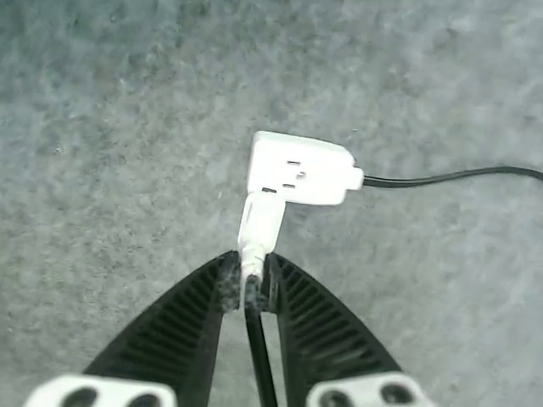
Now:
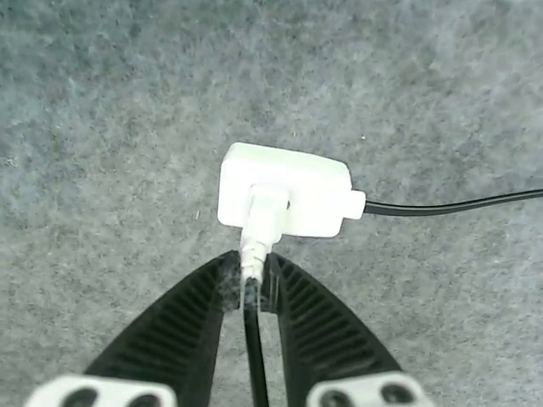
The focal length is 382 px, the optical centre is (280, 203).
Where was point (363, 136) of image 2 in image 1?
[355, 129]
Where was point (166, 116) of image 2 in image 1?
[200, 112]
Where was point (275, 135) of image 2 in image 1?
[287, 127]
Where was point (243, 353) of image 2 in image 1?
hidden
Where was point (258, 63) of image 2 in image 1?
[277, 70]
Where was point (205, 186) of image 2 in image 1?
[228, 170]
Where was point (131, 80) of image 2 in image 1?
[173, 82]
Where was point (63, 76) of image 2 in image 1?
[115, 78]
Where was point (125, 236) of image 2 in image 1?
[155, 215]
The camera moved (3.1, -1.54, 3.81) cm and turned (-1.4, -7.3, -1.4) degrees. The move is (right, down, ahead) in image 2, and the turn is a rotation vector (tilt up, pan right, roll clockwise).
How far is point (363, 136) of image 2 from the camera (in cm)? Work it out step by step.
Match in image 1: (355, 129)
Lens distortion: small
Without the rotation = (355, 129) rotated by (1.4, 7.3, 1.4) degrees = (410, 119)
Disparity in x = 410 - 363 = 47 px
Pixels from centre = 410 - 280 = 130 px
Depth = (focal length * move right - pixels from centre * move ahead) / disparity = (382 * 3.1 - 130 * 3.81) / 47 = (1184.2 - 495.3) / 47 = 688.9 / 47 = 14.7 cm
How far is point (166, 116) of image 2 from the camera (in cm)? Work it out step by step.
Match in image 1: (200, 112)
Lens distortion: small
Without the rotation = (200, 112) rotated by (1.4, 7.3, 1.4) degrees = (252, 102)
Disparity in x = 252 - 166 = 86 px
Pixels from centre = 252 - 280 = -28 px
Depth = (focal length * move right - pixels from centre * move ahead) / disparity = (382 * 3.1 - (-28) * 3.81) / 86 = (1184.2 - (-106.68)) / 86 = 1290.88 / 86 = 15.0 cm
